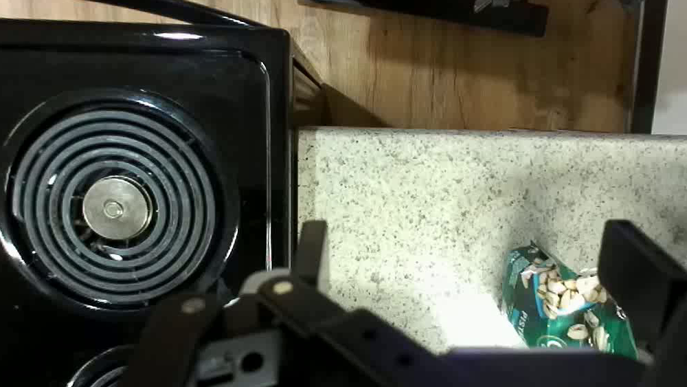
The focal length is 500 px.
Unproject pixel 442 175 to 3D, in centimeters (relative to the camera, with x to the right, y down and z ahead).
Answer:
(11.1, -2.0, 55.8)

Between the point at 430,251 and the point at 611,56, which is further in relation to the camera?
the point at 611,56

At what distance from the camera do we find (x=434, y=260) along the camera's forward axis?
57.1cm

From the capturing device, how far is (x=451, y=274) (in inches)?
22.57

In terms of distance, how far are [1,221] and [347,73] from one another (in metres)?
1.019

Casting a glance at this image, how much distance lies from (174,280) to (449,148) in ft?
1.050

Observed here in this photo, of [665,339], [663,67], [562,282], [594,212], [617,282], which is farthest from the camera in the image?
[663,67]

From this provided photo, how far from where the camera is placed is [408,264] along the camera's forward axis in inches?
22.54

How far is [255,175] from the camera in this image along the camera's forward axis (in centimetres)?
50.5

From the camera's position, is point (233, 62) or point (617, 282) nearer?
point (617, 282)

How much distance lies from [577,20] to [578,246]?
40.66 inches

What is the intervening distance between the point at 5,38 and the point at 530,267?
1.832 ft

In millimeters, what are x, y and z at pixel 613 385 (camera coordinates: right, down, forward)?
(46, 33, 84)

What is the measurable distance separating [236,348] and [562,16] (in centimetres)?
149.9

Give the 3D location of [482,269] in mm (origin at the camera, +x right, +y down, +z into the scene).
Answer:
(160, 87, 572)

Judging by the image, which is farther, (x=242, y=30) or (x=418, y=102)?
(x=418, y=102)

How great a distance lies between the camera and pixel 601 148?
563 millimetres

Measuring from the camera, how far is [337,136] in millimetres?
556

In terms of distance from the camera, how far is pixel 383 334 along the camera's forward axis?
0.091 m

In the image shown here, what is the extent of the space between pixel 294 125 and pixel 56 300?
0.987ft

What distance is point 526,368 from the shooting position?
89 mm

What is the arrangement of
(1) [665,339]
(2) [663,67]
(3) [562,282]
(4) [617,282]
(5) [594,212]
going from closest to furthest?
1. (1) [665,339]
2. (4) [617,282]
3. (3) [562,282]
4. (5) [594,212]
5. (2) [663,67]

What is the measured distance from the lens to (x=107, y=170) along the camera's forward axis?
19.91 inches
